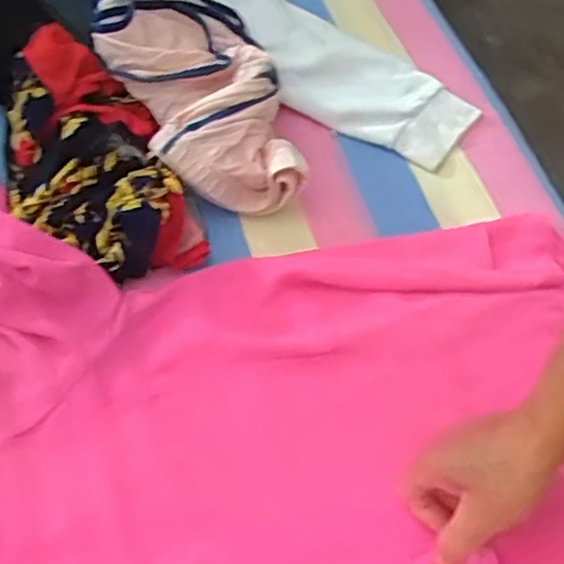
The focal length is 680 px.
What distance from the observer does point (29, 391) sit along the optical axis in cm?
47.9

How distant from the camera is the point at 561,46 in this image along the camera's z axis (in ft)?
4.80

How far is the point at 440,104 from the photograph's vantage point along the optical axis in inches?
25.60

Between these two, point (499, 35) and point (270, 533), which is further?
point (499, 35)

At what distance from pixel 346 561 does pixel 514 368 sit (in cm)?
19.3

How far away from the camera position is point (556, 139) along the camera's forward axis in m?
1.34

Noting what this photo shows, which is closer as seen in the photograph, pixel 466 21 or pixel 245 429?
pixel 245 429

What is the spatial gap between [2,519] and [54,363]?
11.0 cm

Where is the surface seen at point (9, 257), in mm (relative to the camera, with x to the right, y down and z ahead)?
(-201, -18, 492)

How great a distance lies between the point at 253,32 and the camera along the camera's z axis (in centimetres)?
65.3

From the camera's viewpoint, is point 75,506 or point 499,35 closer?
point 75,506

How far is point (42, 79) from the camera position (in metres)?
0.57

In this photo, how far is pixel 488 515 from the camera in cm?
39.8

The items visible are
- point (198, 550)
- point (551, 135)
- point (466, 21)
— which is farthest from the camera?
point (466, 21)

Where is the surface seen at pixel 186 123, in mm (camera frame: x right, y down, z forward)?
(-77, -127, 546)

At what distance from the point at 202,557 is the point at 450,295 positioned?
0.28 m

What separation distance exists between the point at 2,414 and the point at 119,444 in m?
0.09

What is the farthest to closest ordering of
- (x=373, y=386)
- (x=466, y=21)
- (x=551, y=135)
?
1. (x=466, y=21)
2. (x=551, y=135)
3. (x=373, y=386)

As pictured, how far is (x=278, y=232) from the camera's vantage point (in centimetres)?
61.3

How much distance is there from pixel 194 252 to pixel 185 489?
18.3cm

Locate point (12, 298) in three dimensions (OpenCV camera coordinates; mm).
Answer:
(-198, 12, 491)

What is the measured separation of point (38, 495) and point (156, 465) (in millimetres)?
81

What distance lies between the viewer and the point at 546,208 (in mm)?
588
